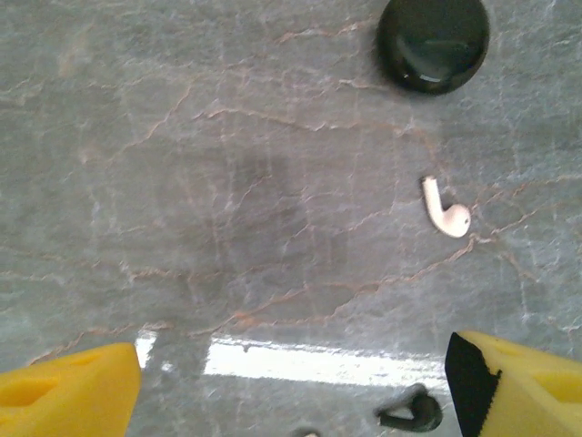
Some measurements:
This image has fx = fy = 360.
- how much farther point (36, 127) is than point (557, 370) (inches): 4
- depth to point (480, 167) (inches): 7
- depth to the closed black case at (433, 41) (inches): 6
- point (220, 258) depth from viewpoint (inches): 7
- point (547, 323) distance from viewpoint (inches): 8
